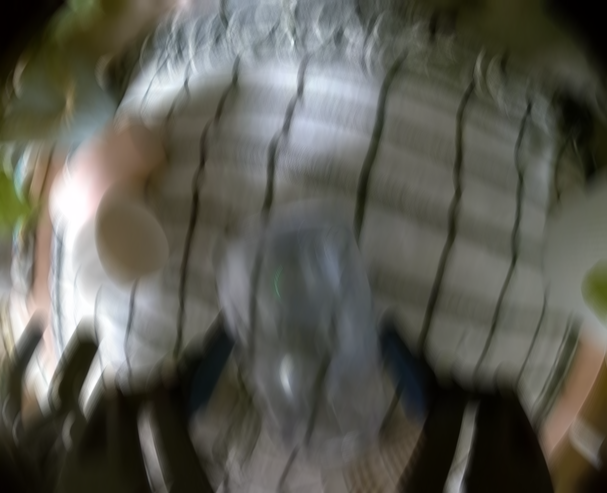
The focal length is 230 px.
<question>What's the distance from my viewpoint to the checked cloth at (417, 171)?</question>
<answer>5.2 inches.</answer>
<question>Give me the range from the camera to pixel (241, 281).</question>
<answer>3.3 inches.</answer>
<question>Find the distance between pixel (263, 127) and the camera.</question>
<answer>5.7 inches.</answer>
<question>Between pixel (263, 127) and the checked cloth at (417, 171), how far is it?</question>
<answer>4.4 inches.</answer>
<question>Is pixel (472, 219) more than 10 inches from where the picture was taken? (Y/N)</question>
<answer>N.</answer>
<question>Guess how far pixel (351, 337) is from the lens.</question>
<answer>3.5 inches.</answer>
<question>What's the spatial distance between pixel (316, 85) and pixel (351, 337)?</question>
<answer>6.6 inches.</answer>
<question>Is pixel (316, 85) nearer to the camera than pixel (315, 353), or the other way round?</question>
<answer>Pixel (315, 353).</answer>
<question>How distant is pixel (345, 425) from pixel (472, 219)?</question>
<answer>5.7 inches.</answer>
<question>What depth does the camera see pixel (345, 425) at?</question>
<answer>3.3 inches.</answer>
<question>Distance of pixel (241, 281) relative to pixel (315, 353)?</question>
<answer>1.5 inches.</answer>
